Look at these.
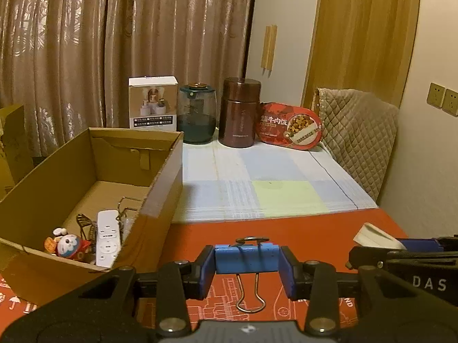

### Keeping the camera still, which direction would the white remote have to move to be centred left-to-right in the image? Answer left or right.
right

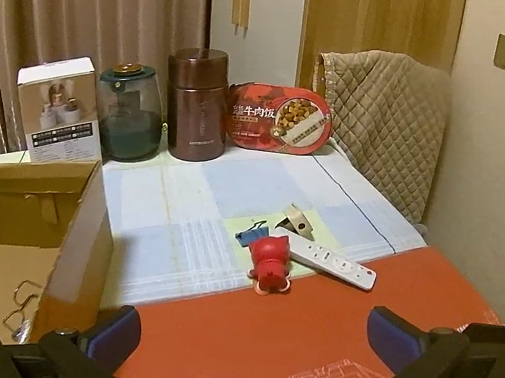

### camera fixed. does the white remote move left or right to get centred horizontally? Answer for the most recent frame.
left

